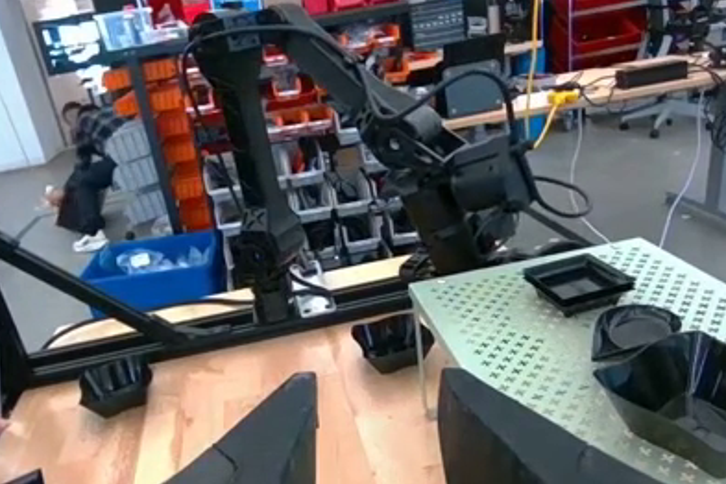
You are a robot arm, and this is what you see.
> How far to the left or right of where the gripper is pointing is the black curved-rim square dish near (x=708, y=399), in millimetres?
225 millimetres right or so.
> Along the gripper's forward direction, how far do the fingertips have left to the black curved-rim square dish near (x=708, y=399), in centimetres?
Close to 21.3 centimetres.
